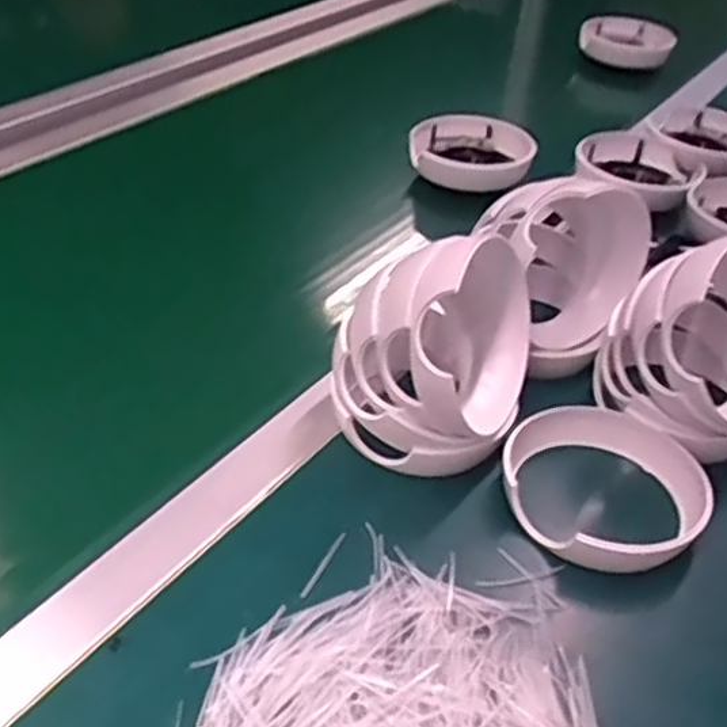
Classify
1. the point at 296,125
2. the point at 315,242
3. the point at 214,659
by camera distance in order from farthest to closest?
the point at 315,242 → the point at 296,125 → the point at 214,659

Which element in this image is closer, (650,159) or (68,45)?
(650,159)

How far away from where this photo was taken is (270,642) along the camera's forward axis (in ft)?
1.37

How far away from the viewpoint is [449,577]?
1.510ft

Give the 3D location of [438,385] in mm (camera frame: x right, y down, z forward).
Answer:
(41, 12, 469)

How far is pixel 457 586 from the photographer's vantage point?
0.46 meters

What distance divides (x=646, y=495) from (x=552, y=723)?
0.20 metres

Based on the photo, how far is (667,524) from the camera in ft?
1.79

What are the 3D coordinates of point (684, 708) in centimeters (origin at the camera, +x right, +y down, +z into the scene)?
(15.8, 17.0, 41.9)

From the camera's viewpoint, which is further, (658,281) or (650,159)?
(650,159)

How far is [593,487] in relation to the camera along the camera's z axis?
56.6cm

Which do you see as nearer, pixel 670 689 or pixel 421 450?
pixel 670 689

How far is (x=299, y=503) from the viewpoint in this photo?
503 mm

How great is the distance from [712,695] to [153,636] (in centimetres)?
28.1

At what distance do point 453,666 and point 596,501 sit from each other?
19.6 centimetres

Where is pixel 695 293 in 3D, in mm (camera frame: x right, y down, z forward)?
(188, -39, 495)

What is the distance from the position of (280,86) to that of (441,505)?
892mm

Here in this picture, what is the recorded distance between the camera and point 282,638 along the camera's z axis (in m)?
0.42

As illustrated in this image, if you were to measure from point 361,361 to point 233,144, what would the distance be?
0.87m

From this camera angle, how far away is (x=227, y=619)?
1.423 ft

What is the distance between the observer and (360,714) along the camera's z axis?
389 mm

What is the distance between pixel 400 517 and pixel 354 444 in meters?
0.06

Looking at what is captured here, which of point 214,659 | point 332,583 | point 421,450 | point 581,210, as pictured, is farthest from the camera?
point 581,210
